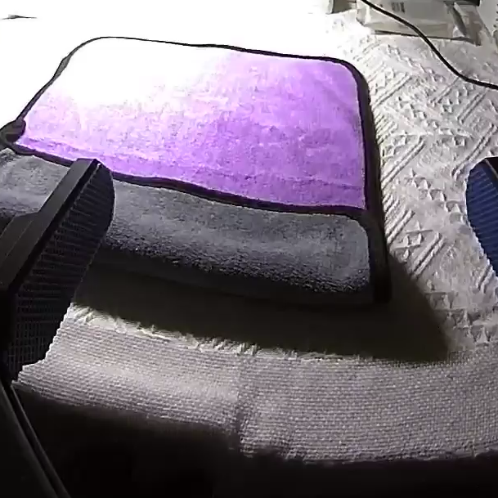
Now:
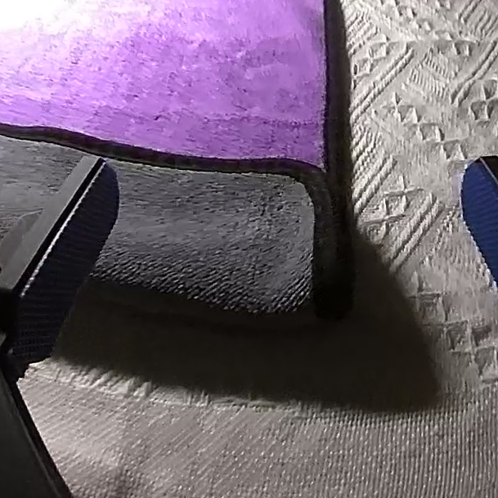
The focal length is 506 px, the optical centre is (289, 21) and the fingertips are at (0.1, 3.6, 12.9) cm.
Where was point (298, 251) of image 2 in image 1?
[358, 258]
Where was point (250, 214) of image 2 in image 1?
[322, 238]
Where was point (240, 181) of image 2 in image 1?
[312, 219]
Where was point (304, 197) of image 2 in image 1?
[358, 227]
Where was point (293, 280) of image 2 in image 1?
[357, 274]
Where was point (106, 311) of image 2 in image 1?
[226, 299]
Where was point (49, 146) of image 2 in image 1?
[168, 191]
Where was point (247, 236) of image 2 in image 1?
[321, 251]
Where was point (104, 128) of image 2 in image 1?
[207, 182]
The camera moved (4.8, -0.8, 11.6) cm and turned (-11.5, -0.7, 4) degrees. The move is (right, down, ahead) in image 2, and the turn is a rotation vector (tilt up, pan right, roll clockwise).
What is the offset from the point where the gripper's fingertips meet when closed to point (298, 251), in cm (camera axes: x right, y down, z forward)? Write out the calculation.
Same point in image 1: (358, 258)
Lens distortion: too large to triangulate
Depth by eye ≈ 17.3 cm
Right of the camera ≈ 0.3 cm
Down from the camera ≈ 8.5 cm
Offset = (right, down, depth) − fingertips = (0.3, 8.5, 17.3) − (0.1, 3.6, 12.9) = (0.2, 4.9, 4.4) cm
Between the fingers? no
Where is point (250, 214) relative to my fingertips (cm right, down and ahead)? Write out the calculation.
Same point in image 1: (322, 238)
Lens distortion: too large to triangulate
Depth by eye ≈ 20.0 cm
Right of the camera ≈ -1.6 cm
Down from the camera ≈ 8.1 cm
Offset = (right, down, depth) − fingertips = (-1.6, 8.1, 20.0) − (0.1, 3.6, 12.9) = (-1.7, 4.5, 7.1) cm
Between the fingers? no
